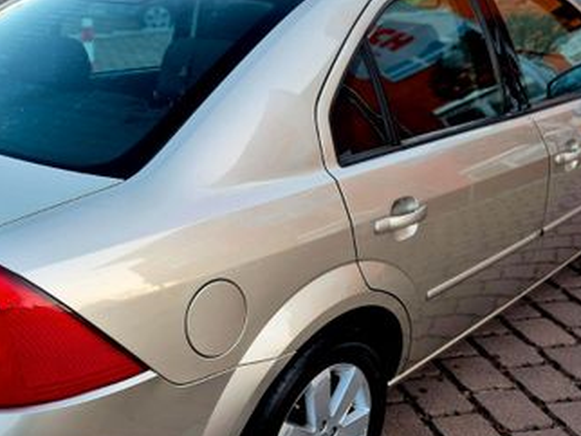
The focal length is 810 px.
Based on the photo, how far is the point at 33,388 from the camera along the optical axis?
5.23 ft

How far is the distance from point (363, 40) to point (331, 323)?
0.85 metres

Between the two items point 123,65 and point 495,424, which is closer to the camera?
point 123,65

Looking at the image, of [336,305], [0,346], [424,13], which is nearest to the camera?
[0,346]

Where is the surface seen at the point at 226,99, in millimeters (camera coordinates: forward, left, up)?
(2083, 166, 300)

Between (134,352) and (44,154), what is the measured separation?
614 millimetres

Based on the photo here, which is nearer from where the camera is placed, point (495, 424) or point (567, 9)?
point (495, 424)

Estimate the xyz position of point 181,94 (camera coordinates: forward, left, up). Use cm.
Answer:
(215, 29, 33)

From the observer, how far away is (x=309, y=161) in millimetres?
2188

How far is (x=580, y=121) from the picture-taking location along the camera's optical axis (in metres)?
3.50

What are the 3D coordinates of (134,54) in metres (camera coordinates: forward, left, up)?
(2.47, 0.48, 0.50)

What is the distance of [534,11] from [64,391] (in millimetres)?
2707

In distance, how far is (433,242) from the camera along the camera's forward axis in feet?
8.66

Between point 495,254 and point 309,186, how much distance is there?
119 cm

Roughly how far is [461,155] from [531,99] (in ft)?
2.28

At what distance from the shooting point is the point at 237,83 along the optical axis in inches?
83.9

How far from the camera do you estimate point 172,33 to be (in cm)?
246

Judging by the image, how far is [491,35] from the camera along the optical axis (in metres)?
3.12

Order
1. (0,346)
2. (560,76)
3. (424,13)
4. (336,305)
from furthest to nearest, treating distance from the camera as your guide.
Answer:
(560,76), (424,13), (336,305), (0,346)

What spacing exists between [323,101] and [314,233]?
15.4 inches

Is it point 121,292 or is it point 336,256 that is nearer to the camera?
point 121,292

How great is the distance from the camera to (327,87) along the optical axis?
2.30 meters

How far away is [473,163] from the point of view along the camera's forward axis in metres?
2.79
